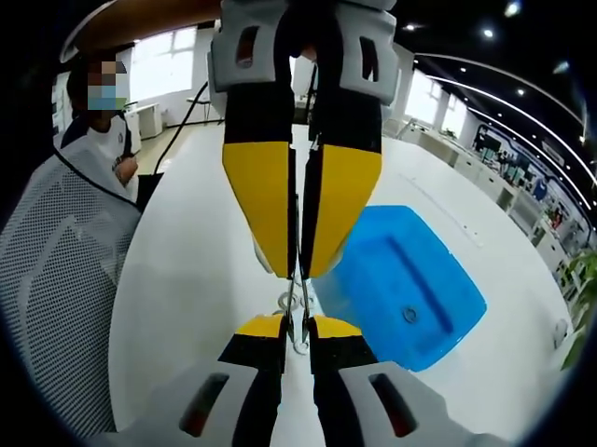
### The point at (303,155) and the point at (264,62): which of them is farther from the lens?
A) the point at (264,62)
B) the point at (303,155)
B

### Out of the point at (299,71) and the point at (189,244), which is closer in?
A) the point at (299,71)
B) the point at (189,244)
B

### What distance separates the point at (406,230) from the camera?
A) 9.0 inches
B) 15.1 inches
C) 25.5 inches
A

### What depth does the camera see the point at (381,182) at?
A) 15.8 inches
B) 33.9 inches
A

### How much is the distance from the point at (159,362) to the point at (303,155)?
A) 18.3 inches
B) 32.1 inches
A

### From the camera, how far is the point at (159,362)?
A) 8.2 inches
B) 3.9 inches
B

### What is the distance between the point at (189,244) and the point at (264,62), measured point to point?
A) 8.1 inches
B) 11.4 inches
A

### How far are the point at (406,230) and the point at (299,71) from each other?
A) 237.0 inches
B) 161.5 inches
C) 110.0 inches
B

